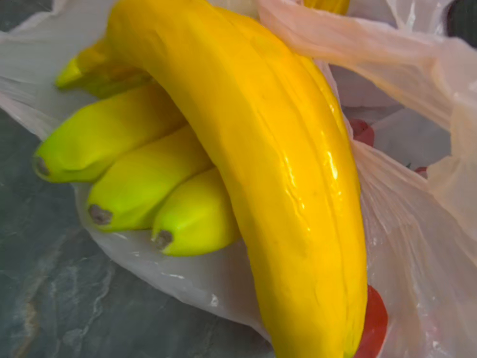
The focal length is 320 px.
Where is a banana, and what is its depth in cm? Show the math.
Position in the image: (138, 181)
Opposite edges: (122, 156), (165, 199)
Size in the image = √((165 - 122)² + (199 - 156)²) = 61 px
True size ≈ 2.3 cm
Distance from the camera = focal length · true size / size in the image = 320 · 2.3 / 61 = 12.1 cm
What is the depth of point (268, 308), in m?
0.123
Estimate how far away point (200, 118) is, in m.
0.109
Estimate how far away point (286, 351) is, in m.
0.128
